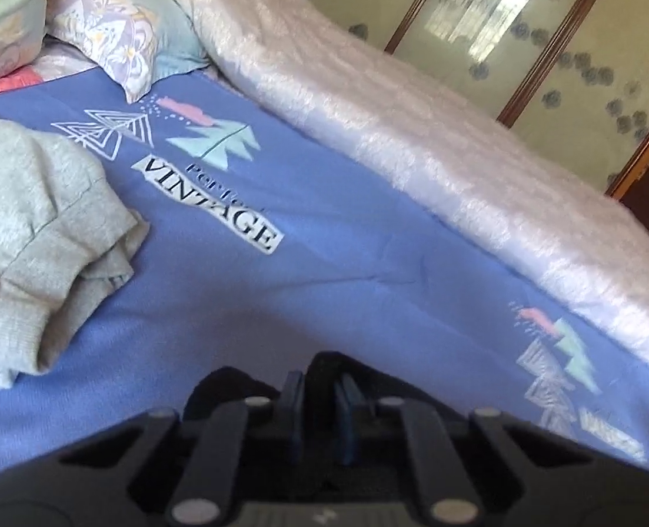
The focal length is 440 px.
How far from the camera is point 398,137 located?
27.13 inches

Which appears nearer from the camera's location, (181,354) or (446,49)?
(181,354)

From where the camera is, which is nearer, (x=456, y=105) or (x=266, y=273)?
(x=266, y=273)

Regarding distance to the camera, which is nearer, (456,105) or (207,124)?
(207,124)

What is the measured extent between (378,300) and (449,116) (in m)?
0.778

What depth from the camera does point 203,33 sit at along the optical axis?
0.663 metres

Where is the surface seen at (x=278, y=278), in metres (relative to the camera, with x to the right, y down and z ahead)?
(-0.041, 0.013, 0.385)

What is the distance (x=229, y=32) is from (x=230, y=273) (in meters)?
0.516

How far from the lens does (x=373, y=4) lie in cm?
173.9

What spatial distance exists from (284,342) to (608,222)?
115.1 centimetres

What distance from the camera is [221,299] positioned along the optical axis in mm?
332

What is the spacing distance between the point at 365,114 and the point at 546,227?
15.25 inches

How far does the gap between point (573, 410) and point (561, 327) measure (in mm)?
193

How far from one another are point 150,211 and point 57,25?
41.2 centimetres

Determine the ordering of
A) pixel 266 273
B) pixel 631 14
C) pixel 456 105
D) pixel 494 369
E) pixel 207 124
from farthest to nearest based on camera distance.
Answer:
pixel 631 14, pixel 456 105, pixel 207 124, pixel 494 369, pixel 266 273

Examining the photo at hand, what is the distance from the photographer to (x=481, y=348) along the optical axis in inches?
18.27

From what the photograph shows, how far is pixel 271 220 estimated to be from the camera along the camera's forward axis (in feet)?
1.456

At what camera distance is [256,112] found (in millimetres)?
666

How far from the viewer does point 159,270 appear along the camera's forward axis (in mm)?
321

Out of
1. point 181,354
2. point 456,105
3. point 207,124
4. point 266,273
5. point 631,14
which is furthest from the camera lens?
point 631,14

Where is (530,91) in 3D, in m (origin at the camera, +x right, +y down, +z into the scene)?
(0.958, -0.810, 1.767)

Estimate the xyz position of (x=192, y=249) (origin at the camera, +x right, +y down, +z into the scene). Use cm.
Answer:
(-11.1, -1.3, 35.7)

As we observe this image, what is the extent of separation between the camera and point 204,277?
1.113 feet
